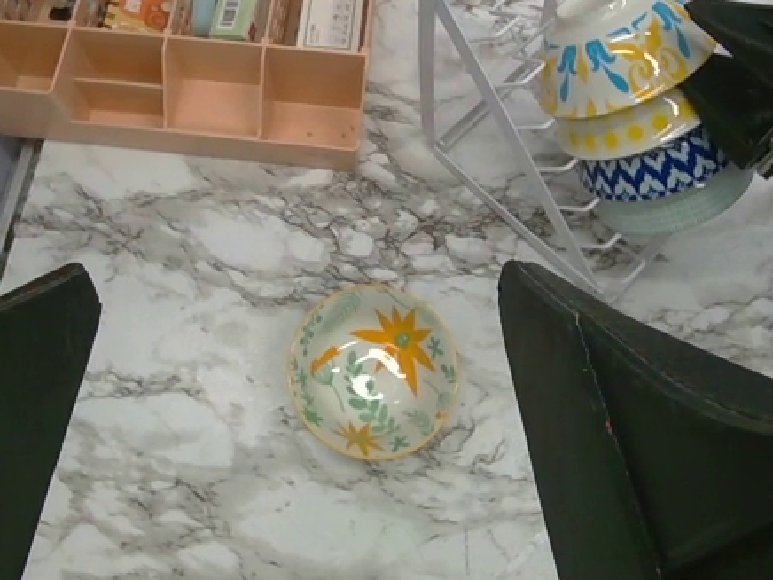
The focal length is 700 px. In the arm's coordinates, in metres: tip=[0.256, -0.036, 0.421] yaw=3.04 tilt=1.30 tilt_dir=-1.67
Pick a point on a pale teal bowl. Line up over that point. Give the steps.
Pale teal bowl: at (681, 208)
Where the gripper would land: (323, 432)
Offset right in the picture ~ 0.242 m
Offset up in the picture ~ 0.135 m
Picture right, in the arm's axes = (cos(yaw), sin(yaw)) = (cos(3.04), sin(3.04)) = (-0.995, 0.101)
Picture up, in the arm's axes = (-sin(yaw), cos(yaw)) = (-0.101, -0.995)
Move = offset right * picture right + offset up * picture up = 0.242 * (-0.995, 0.101) + 0.135 * (-0.101, -0.995) = (-0.254, -0.110) m
New position = tip + move = (0.256, -0.036) + (-0.254, -0.110) = (0.002, -0.146) m
Distance to move = sqrt((-0.254)**2 + (-0.110)**2) = 0.277 m
Lined up before moving (within 0.02 m)? 0.277 >= 0.02, so no
